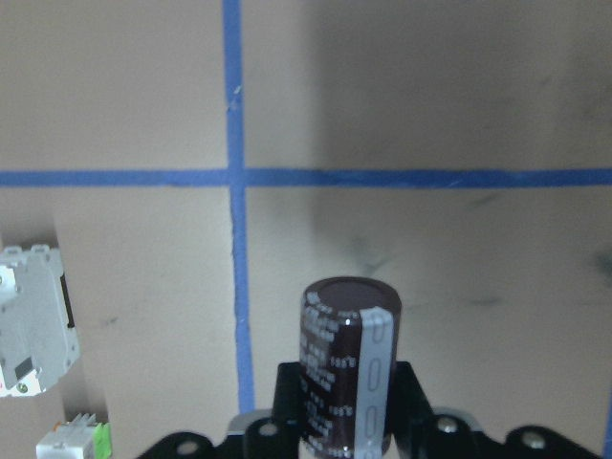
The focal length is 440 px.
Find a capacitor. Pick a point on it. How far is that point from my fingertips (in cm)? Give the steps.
Where the fingertips would meet: pixel (342, 389), depth ≈ 16.0 cm
Capacitor: pixel (349, 322), depth ≈ 12.1 cm
Ahead = object depth − fingertip depth = 12.1 − 16.0 = -3.9 cm
Right of the fingertips ≈ -0.1 cm
Down from the fingertips ≈ -3.3 cm
Total distance = √(ahead² + right² + down²) = √((-3.9)² + (-0.1)² + (-3.3)²) = 5.1 cm
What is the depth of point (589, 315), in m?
0.263
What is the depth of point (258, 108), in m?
0.239
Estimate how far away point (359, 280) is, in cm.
14.5
